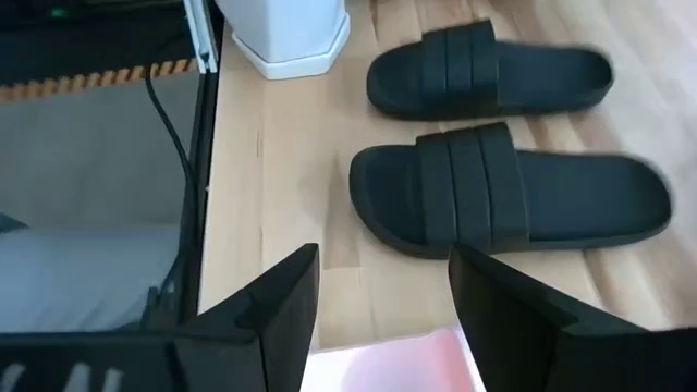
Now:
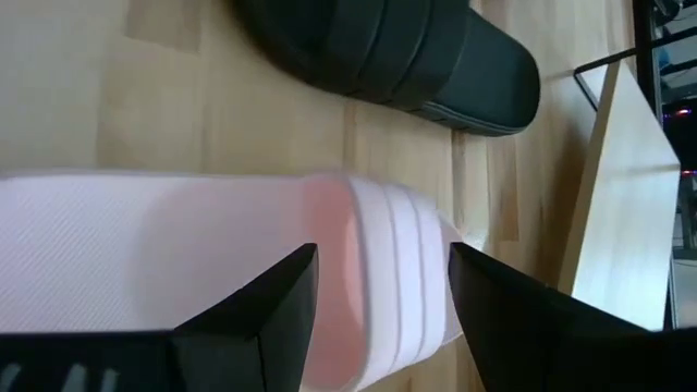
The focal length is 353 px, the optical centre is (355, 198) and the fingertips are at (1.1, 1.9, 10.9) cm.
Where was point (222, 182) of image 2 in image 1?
[381, 345]
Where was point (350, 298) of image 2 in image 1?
out of view
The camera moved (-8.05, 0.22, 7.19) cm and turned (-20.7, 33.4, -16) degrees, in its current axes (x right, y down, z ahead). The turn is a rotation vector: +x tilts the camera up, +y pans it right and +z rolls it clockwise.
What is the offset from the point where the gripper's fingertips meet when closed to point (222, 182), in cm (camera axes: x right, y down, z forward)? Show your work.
Match in image 1: (381, 345)
Lens distortion: small
Corrected for the turn = (381, 345) rotated by (20.7, -33.4, 16) degrees = (136, 190)
Shift in x = 136 - 222 = -86 px
Pixels from centre = 136 - 355 = -219 px
Depth = (focal length × move right - pixels from centre × move ahead) / shift = (353 × (-8.05) - (-219) × 7.19) / (-86) = (-2841.65 - (-1574.61)) / (-86) = -1267.04 / (-86) = 14.7 cm
Right of the camera = (x - centre x) × depth / focal length = (222 - 355) × 14.7 / 353 = -5.5 cm
Down from the camera = (y - centre y) × depth / focal length = (182 - 198) × 14.7 / 353 = -0.7 cm
Offset = (right, down, depth) - fingertips = (-5.5, -0.7, 14.7) - (1.1, 1.9, 10.9) = (-6.6, -2.6, 3.8) cm
Between the fingers? no
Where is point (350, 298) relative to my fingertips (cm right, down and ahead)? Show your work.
Match in image 1: out of view, so can't triangulate
Depth by eye ≈ 14.6 cm
Right of the camera = (x - centre x) × depth / focal length = (350 - 355) × 14.6 / 353 = -0.2 cm
Down from the camera = (y - centre y) × depth / focal length = (298 - 198) × 14.6 / 353 = 4.1 cm
Offset = (right, down, depth) - fingertips = (-0.2, 4.1, 14.6) - (1.1, 1.9, 10.9) = (-1.3, 2.2, 3.7) cm
Between the fingers? no
